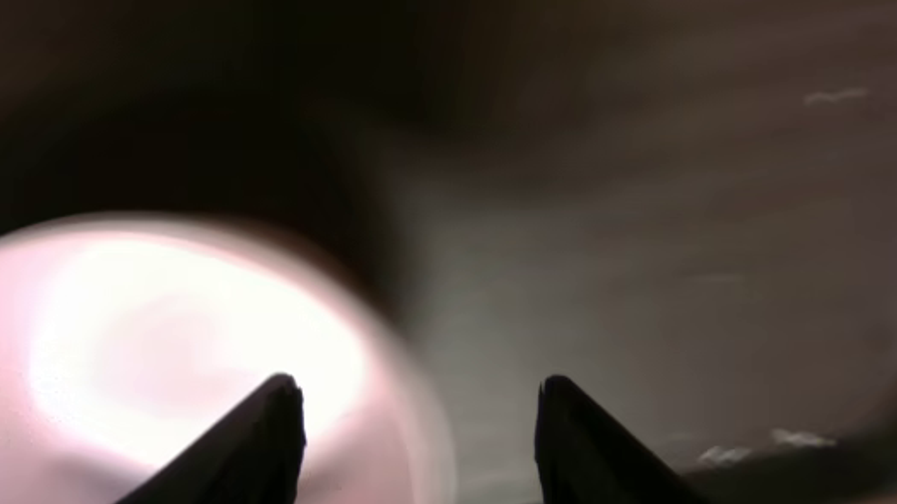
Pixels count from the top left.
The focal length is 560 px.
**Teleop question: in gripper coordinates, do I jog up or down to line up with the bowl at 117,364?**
down

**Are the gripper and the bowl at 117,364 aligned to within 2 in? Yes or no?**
No.

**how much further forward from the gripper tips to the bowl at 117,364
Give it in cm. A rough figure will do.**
4

